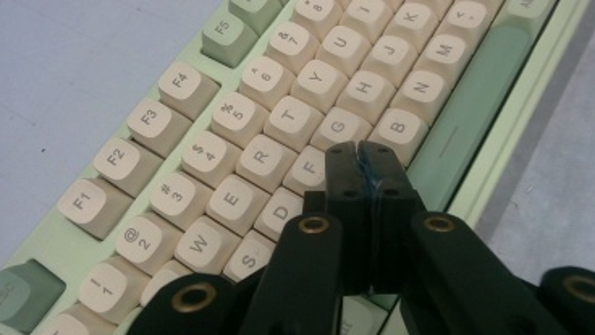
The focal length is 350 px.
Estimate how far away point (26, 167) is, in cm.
18.3
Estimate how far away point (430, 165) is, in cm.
12.0
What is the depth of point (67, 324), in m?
0.112
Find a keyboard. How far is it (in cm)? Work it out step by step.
Position in the image: (240, 122)
Edge pixels: (29, 234), (574, 26)
Apparent size = sqrt((574 - 29)^2 + (234 - 26)^2) = 583 px
Physical size: about 22.9 cm
Distance from the camera = focal length * physical size / apparent size = 350 * 22.9 / 583 = 13.7 cm
